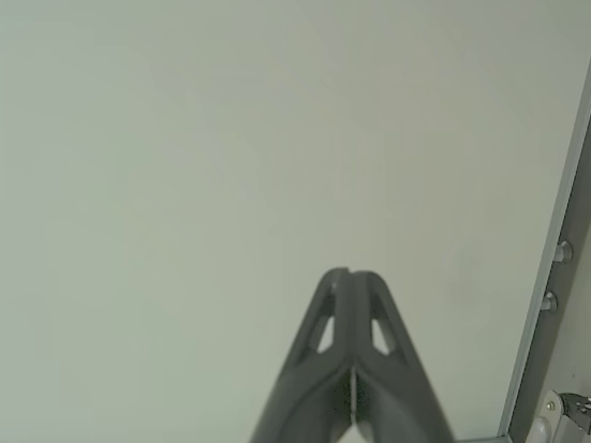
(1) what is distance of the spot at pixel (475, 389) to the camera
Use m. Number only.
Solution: 0.870
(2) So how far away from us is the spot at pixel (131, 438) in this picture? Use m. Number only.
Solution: 0.866
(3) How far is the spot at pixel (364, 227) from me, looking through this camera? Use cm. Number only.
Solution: 72.9
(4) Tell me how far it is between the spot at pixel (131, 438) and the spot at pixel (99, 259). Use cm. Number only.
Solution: 33.6
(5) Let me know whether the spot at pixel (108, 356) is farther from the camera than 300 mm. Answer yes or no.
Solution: Yes.
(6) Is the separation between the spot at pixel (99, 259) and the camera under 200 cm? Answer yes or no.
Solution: Yes.
